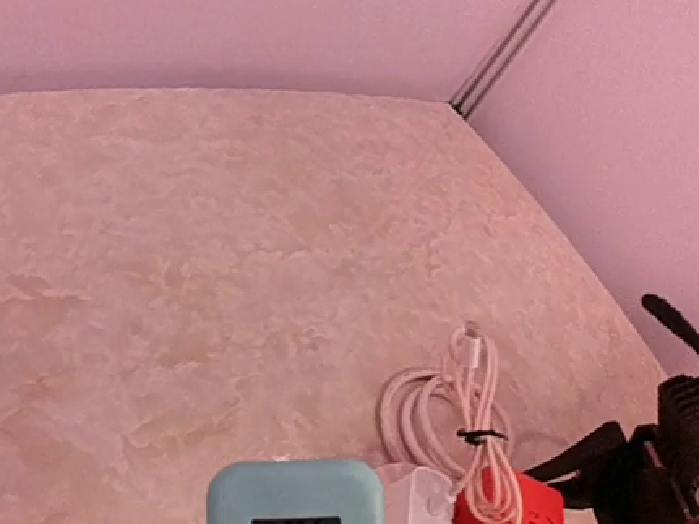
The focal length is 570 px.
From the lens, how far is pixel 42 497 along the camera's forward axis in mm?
238

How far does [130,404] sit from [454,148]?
0.568 m

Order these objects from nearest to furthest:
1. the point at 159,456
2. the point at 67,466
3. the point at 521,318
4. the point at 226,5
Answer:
the point at 67,466
the point at 159,456
the point at 226,5
the point at 521,318

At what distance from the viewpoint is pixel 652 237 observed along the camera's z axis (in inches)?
28.98

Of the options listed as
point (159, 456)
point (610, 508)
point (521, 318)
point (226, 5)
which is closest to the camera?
point (159, 456)

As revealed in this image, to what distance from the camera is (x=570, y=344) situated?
0.580 metres

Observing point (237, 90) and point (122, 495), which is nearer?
point (122, 495)

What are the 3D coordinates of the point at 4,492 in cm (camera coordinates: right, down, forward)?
(-16.8, 11.2, 22.8)

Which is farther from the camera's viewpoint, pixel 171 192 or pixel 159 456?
pixel 171 192

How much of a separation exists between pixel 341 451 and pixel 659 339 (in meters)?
0.569

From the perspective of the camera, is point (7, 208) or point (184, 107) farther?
point (184, 107)

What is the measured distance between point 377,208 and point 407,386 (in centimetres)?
19.7

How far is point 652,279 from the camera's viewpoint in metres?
0.742

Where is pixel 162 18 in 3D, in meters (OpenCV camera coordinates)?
(-0.164, -0.224, 0.470)

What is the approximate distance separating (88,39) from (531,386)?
500 millimetres

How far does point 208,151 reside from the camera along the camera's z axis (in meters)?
0.481

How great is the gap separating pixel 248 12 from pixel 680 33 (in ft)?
1.859

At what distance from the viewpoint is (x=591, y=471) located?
0.317 metres

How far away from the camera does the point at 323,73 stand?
66.6 centimetres

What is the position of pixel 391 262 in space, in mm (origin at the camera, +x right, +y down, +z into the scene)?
(37, 0, 509)

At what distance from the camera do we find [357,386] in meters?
0.393

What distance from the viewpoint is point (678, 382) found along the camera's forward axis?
242 mm

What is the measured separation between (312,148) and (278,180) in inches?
3.15
